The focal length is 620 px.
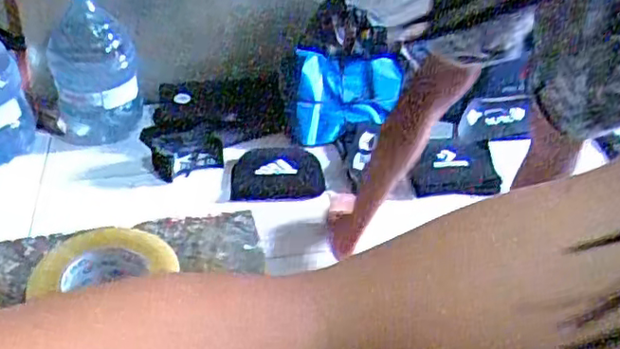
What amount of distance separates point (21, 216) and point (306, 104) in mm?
864

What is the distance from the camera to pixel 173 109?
1.882 metres

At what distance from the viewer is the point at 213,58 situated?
1936 mm

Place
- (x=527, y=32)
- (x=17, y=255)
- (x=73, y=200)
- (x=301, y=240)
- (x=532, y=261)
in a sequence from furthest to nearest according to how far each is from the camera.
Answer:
(x=73, y=200), (x=301, y=240), (x=527, y=32), (x=17, y=255), (x=532, y=261)

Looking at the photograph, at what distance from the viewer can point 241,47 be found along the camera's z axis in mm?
1912

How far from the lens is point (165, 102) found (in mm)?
1849

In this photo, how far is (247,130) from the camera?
1.885 m

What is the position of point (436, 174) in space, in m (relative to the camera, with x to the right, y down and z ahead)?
(0.362, 0.001, 1.779)

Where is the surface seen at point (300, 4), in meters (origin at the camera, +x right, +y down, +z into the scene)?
(-0.024, -0.456, 1.664)

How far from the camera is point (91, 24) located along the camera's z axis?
5.560ft

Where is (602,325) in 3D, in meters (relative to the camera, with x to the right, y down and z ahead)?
(0.099, 0.051, 0.211)

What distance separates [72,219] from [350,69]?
0.911 meters

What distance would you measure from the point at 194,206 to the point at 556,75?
1.022 meters

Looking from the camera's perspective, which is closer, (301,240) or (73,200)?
(301,240)

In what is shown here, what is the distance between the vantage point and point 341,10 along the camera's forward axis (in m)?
1.732

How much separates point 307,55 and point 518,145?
2.260 feet

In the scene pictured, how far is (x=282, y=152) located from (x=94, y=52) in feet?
1.959

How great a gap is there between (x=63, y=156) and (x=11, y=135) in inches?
6.00

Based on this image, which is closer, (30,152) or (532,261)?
(532,261)

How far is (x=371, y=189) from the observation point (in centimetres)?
150.6

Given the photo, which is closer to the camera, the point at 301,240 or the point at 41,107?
the point at 301,240

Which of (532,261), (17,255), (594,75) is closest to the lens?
(532,261)

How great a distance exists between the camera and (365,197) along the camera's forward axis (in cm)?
151.1
